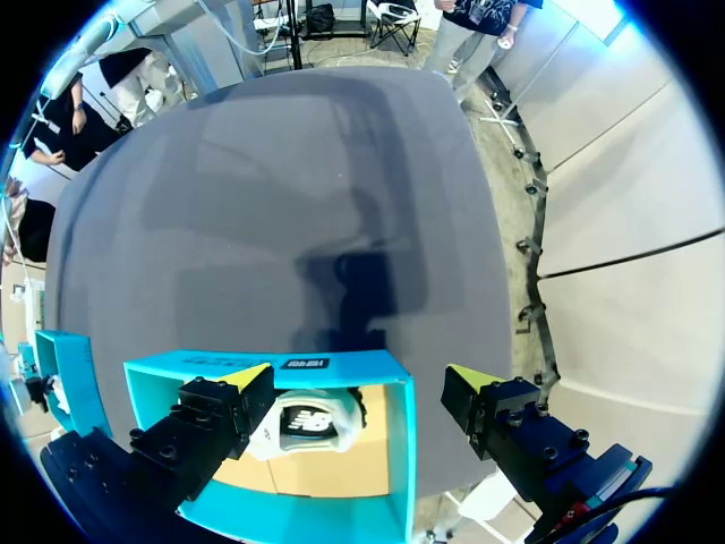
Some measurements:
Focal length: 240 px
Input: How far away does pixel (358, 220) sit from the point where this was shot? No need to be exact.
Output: 37 cm
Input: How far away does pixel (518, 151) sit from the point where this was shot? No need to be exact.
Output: 129 cm
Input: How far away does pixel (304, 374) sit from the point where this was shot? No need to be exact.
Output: 23 cm
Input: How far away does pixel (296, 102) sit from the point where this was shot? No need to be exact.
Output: 40 cm
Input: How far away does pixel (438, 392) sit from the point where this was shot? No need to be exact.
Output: 34 cm
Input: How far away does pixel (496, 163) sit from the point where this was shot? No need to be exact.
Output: 128 cm
